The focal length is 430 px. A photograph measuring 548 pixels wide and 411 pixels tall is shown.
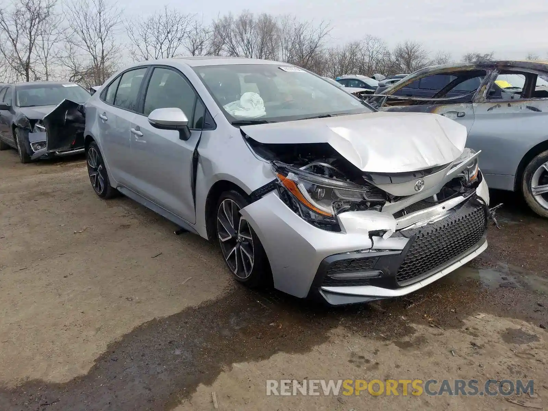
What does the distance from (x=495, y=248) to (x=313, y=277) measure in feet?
6.95

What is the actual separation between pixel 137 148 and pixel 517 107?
12.5ft

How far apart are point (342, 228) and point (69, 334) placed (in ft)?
6.12

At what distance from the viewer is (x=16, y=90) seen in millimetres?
9242

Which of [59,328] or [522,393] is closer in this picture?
[522,393]

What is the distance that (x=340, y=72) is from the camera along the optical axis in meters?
32.9

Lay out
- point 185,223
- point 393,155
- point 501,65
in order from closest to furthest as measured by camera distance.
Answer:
point 393,155 < point 185,223 < point 501,65

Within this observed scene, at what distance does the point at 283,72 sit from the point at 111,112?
79.4 inches

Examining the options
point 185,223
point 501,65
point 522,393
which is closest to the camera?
point 522,393

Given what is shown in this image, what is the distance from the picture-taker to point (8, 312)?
3053 mm

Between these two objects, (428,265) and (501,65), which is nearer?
(428,265)

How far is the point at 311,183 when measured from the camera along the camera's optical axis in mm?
2521

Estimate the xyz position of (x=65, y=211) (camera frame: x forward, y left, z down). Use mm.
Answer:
(5324, 2586, 70)

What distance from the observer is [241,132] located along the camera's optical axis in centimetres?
302

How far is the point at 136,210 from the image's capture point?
5176 mm

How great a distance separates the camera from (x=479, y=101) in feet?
15.2

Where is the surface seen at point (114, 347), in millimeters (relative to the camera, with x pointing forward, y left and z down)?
(2607, 971, 863)

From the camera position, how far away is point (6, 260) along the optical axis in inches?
154

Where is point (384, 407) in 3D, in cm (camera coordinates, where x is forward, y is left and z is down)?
(206, -53, 97)

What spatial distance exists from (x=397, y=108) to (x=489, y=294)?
292 centimetres

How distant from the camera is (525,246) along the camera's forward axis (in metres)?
3.79

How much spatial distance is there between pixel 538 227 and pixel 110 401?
3998 mm

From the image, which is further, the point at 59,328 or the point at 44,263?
the point at 44,263
